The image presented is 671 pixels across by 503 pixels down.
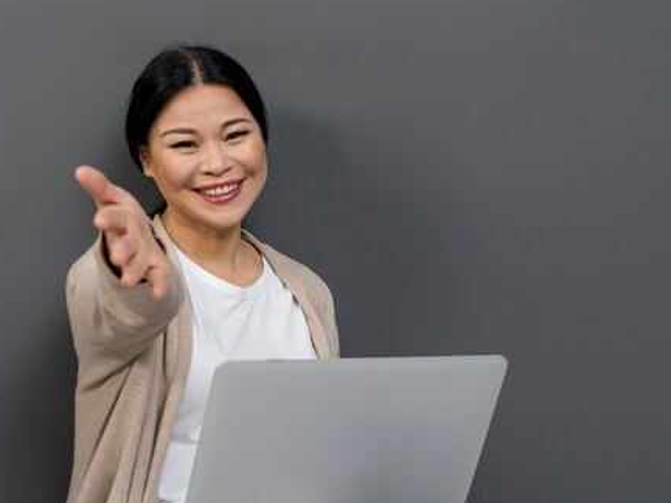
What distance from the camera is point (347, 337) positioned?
78.2 inches

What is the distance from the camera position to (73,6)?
1847 millimetres

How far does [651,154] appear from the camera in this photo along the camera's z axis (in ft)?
6.86

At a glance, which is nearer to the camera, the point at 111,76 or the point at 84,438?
the point at 84,438

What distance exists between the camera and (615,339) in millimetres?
2089

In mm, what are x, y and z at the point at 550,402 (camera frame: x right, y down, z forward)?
(360, 254, 2071)

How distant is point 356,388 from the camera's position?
1.26 meters

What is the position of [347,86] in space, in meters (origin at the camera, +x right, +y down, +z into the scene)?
(0.02, -0.26, 1.96)

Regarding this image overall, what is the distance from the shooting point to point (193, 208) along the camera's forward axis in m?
1.67

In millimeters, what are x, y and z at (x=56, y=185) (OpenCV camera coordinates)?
(-407, -96, 1844)

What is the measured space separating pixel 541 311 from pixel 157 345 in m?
0.79

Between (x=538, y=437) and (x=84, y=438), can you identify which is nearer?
(x=84, y=438)

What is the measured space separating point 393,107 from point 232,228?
1.34ft

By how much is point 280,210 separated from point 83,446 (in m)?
0.55

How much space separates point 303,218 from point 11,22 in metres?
0.52

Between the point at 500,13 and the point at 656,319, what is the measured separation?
22.8 inches

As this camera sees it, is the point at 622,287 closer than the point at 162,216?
No

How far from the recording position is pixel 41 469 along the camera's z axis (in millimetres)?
1846

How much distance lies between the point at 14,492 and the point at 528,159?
0.96m

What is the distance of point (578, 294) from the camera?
81.6 inches

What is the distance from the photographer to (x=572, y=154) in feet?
6.77
